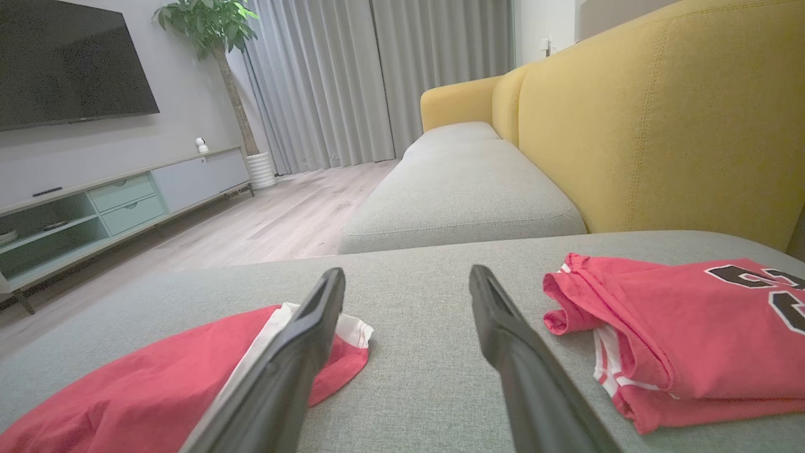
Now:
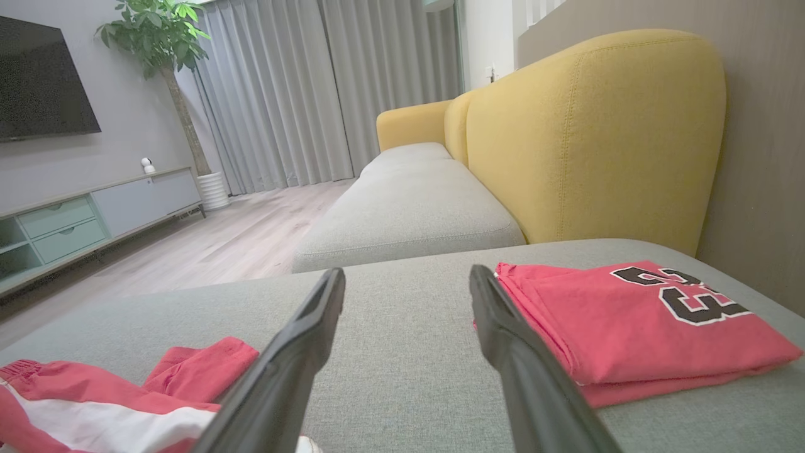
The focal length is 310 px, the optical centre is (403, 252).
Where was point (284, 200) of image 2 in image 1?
[327, 180]
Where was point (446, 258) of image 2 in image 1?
[504, 246]
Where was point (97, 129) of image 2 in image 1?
[156, 110]
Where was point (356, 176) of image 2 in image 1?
[398, 157]
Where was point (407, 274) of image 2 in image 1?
[462, 261]
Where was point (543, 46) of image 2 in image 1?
[611, 14]
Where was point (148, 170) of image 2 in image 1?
[202, 149]
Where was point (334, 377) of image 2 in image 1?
[392, 366]
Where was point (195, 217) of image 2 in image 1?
[245, 195]
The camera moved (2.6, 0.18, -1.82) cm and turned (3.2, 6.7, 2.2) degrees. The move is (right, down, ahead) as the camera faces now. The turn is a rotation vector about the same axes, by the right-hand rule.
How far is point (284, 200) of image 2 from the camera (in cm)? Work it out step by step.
In image 1: (327, 180)
Lens distortion: small
With the camera's turn undone = (327, 180) rotated by (-3.2, -6.7, -2.2) degrees = (286, 199)
Shift in x = 286 - 284 = 2 px, too small to triangulate
Depth by eye ≈ 314.2 cm
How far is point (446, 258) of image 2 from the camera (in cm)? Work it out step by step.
In image 1: (504, 246)
Lens distortion: small
With the camera's turn undone = (504, 246) rotated by (-3.2, -6.7, -2.2) degrees = (465, 260)
Shift in x = 465 - 446 = 19 px
Pixels from centre = 465 - 403 = 62 px
Depth = (focal length × move right - pixels from centre × move ahead) / shift = (310 × 2.6 - 62 × (-1.82)) / 19 = (806 - (-112.84)) / 19 = 918.84 / 19 = 48.4 cm
